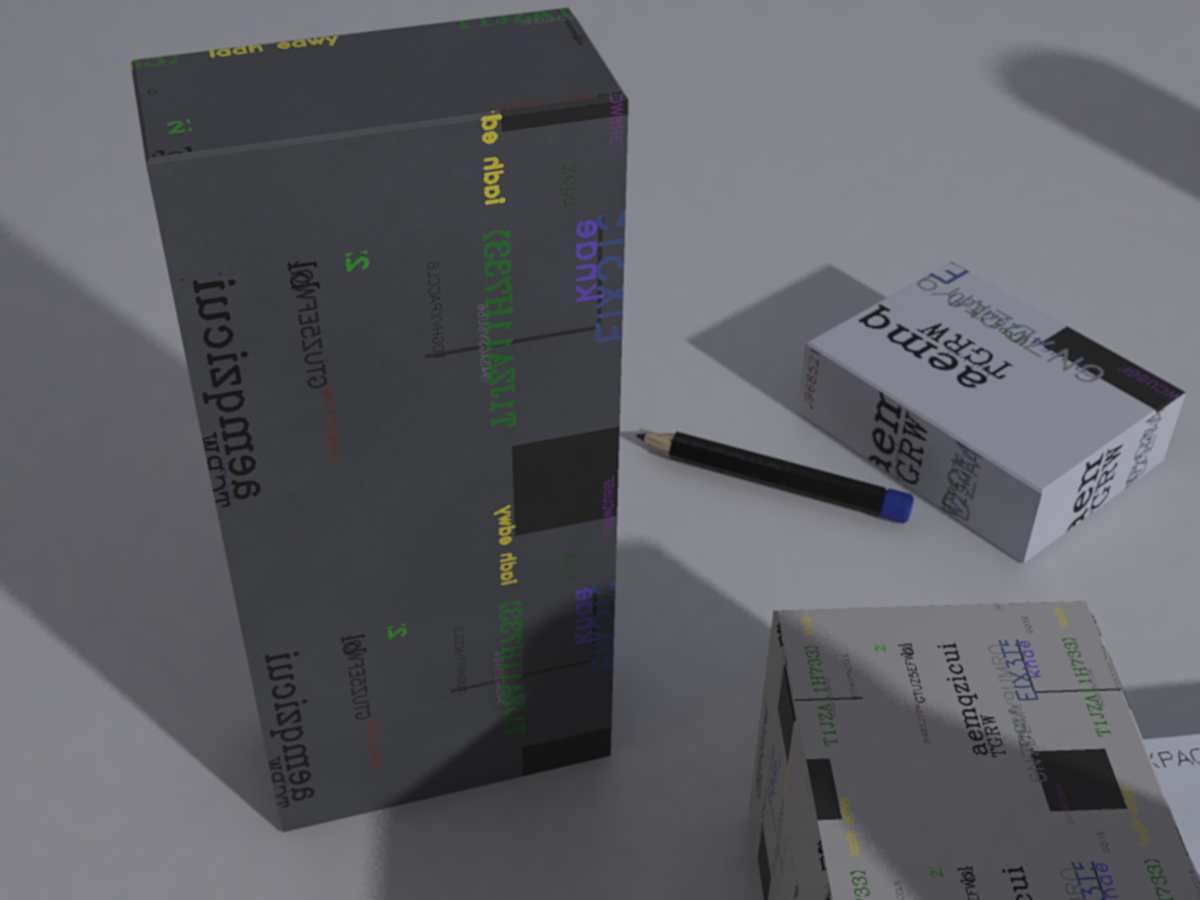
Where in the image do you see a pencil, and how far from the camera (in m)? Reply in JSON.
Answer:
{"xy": [783, 475], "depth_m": 0.463}

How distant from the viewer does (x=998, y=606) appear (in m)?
0.333

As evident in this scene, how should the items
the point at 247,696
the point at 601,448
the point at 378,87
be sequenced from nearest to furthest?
the point at 378,87
the point at 601,448
the point at 247,696

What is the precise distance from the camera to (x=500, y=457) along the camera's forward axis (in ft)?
1.039

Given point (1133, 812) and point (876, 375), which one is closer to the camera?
point (1133, 812)

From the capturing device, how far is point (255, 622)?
32.6 centimetres

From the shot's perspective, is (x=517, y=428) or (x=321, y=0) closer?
(x=517, y=428)

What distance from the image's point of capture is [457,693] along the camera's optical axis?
360mm

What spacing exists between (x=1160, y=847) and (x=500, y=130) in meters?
0.177

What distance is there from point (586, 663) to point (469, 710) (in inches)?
1.16

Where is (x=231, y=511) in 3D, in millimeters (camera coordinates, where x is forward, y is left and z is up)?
(305, 72, -12)

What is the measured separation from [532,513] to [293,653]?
6.0 cm

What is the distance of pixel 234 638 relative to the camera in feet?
1.382

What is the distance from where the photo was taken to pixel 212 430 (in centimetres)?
29.1

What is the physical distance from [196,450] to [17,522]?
2.21 inches

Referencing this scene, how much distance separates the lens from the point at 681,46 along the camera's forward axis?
2.253ft

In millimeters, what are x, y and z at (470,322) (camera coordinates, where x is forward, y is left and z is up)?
(293, 24, 24)

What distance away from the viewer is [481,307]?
291 millimetres
